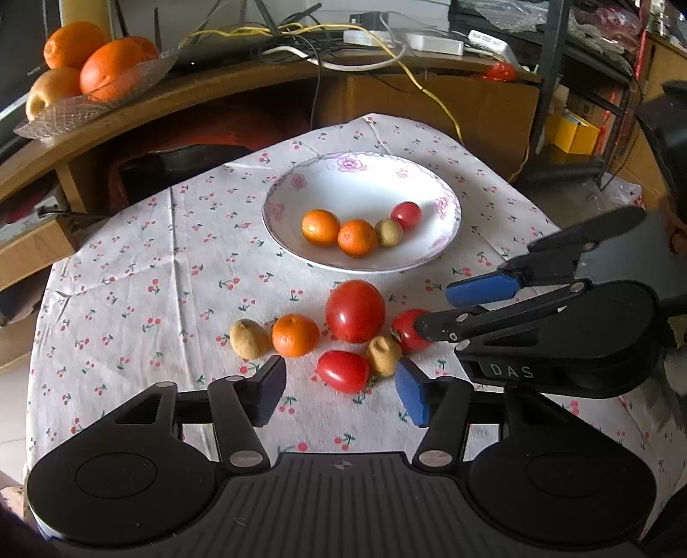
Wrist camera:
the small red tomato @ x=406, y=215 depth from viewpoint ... 27.8 centimeters
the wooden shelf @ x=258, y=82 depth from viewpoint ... 32.8 centimeters
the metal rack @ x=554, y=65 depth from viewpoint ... 44.9 centimeters
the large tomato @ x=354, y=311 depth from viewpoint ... 20.3 centimeters
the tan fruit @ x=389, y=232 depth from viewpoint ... 26.6 centimeters
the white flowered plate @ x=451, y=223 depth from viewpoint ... 27.1 centimeters
